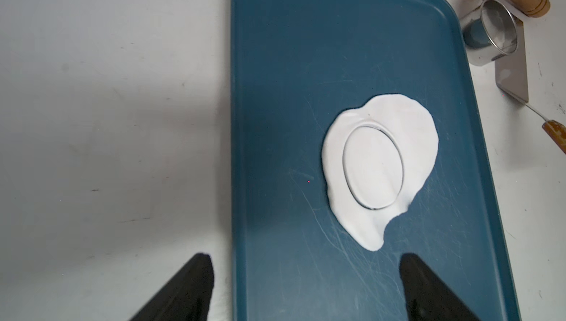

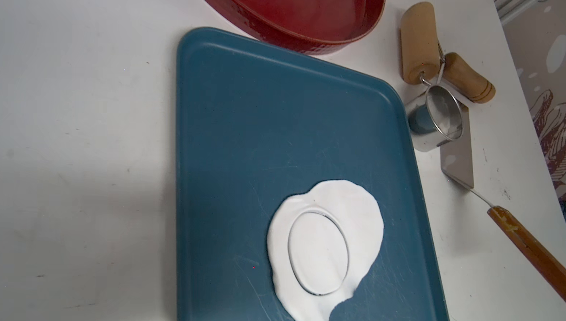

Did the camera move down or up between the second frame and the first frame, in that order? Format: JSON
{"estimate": "down"}
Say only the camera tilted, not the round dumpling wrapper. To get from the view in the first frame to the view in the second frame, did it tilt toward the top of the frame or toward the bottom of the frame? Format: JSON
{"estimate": "toward the top of the frame"}
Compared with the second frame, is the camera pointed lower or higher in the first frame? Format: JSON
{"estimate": "lower"}
